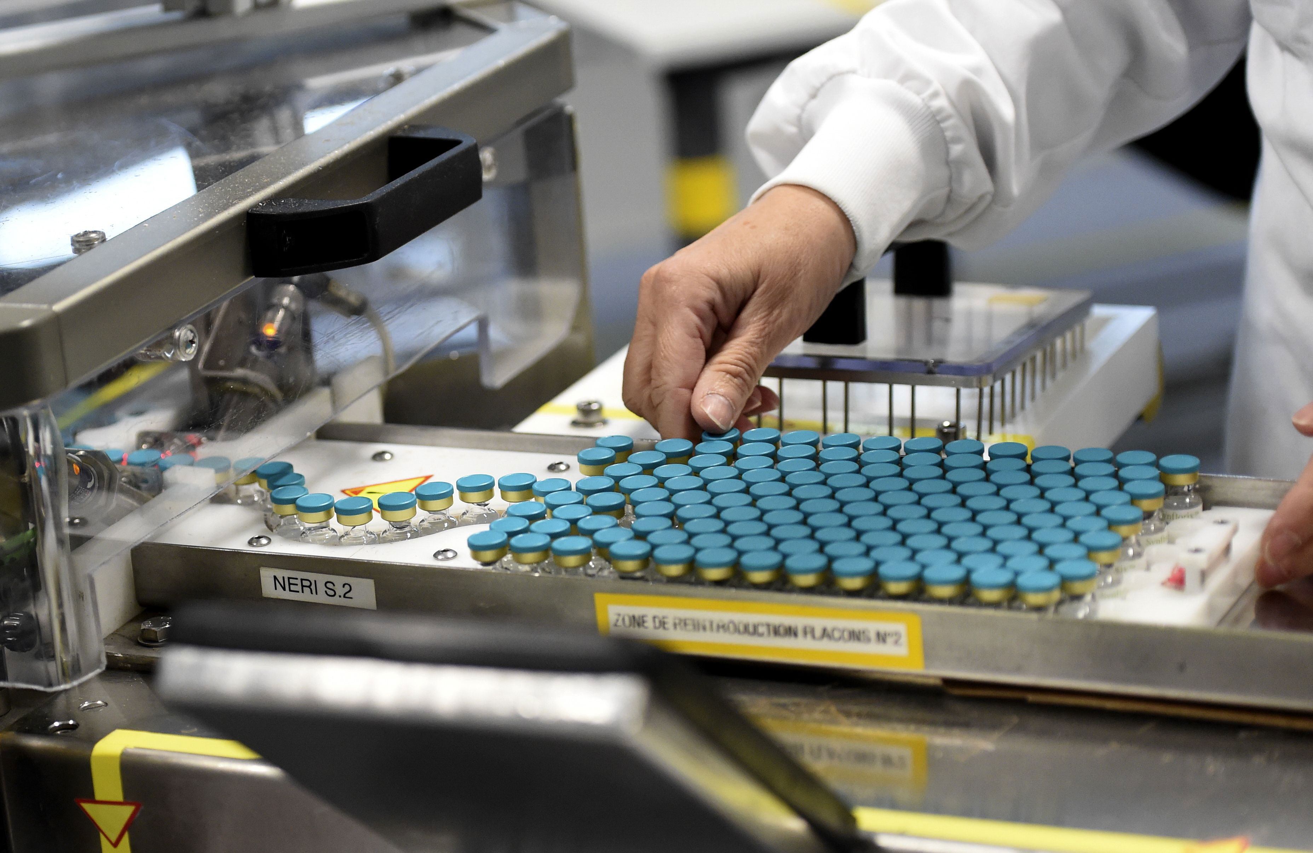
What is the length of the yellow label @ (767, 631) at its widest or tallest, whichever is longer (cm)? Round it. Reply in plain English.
Roughly 12cm at its longest.
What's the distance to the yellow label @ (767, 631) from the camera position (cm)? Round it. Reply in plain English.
Estimated at 75cm.
